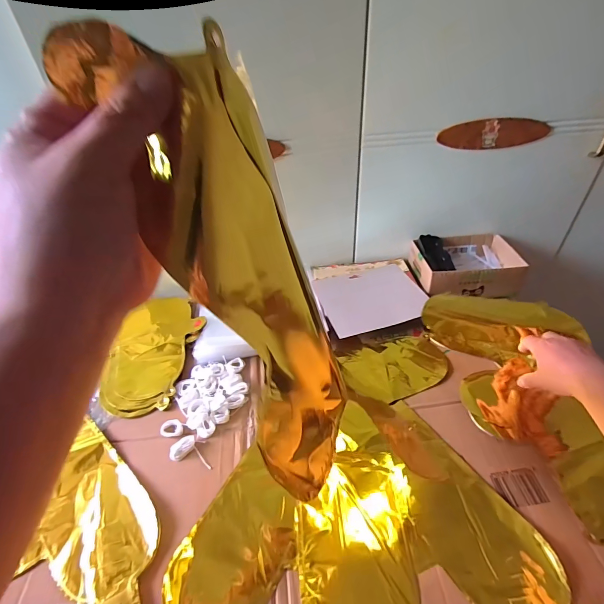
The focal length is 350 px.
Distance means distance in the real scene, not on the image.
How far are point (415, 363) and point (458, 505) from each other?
212mm

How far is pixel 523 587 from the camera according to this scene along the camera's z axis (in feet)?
1.166

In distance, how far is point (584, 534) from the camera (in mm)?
390

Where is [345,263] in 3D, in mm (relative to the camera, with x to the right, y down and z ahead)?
(96, -85, 775)

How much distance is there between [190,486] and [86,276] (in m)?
0.386

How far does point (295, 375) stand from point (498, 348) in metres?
0.474

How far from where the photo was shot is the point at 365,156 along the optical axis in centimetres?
63.1

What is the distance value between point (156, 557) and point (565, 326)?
0.633m

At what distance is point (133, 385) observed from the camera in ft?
1.878

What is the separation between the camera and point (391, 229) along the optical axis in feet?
2.388

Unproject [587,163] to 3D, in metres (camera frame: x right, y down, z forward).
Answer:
(0.536, -0.260, 0.657)

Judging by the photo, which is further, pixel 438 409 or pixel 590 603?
pixel 438 409

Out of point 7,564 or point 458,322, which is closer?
point 7,564

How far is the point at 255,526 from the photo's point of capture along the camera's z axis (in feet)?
1.341

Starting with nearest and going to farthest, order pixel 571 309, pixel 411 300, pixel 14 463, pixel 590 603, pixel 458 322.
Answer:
1. pixel 14 463
2. pixel 590 603
3. pixel 458 322
4. pixel 411 300
5. pixel 571 309

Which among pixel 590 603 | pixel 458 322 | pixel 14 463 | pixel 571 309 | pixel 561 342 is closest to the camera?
pixel 14 463

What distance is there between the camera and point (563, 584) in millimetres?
354

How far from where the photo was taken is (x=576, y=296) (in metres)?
1.005

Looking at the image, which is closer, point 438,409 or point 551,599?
point 551,599

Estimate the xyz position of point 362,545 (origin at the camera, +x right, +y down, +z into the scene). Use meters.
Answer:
(0.068, 0.271, 0.389)

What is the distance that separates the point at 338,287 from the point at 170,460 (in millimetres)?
419

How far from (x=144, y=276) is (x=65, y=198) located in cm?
4.9

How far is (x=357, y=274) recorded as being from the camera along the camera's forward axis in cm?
73.3
